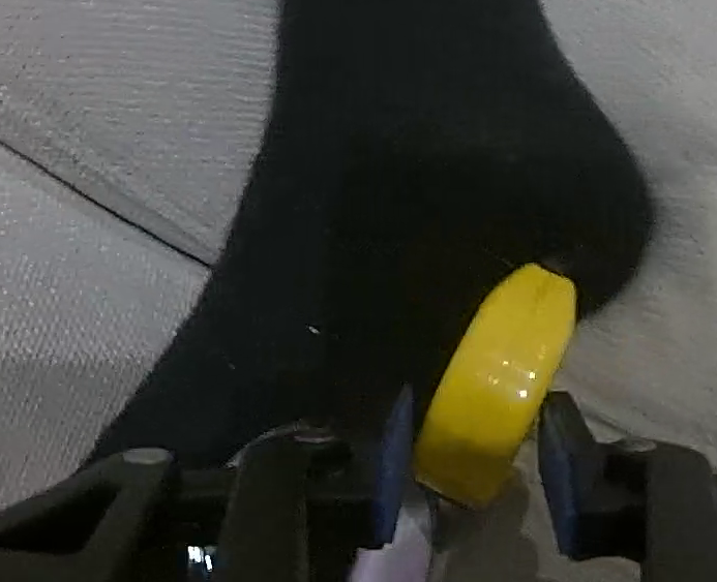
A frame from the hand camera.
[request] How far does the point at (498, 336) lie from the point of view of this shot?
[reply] ~5.2 inches.
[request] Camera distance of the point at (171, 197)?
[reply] ~8.7 inches.
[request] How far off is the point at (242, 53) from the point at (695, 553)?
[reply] ~7.4 inches.
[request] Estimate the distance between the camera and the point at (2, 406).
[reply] ~7.9 inches.
